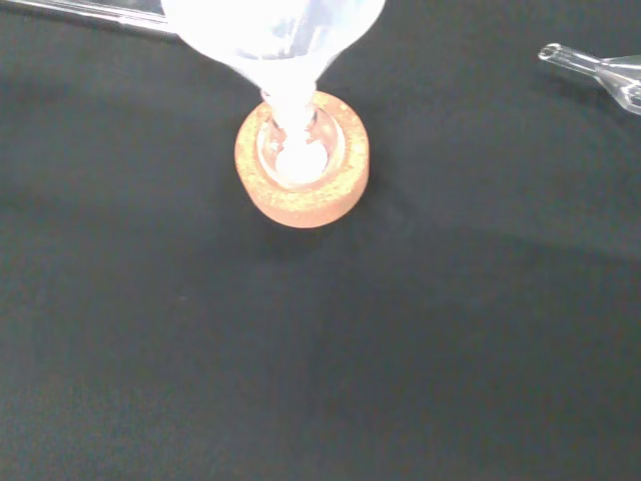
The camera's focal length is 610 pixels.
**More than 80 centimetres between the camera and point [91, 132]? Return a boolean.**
false

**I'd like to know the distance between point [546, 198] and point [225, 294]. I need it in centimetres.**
I get 20.1 centimetres.

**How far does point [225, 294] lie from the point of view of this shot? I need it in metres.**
I'd say 0.365 metres.

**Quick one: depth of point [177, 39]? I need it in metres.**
I'd say 0.416 metres.

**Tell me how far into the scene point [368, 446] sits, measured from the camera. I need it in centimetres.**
Depth: 33.7 centimetres.

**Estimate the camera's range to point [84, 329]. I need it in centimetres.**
36.5 centimetres from the camera.

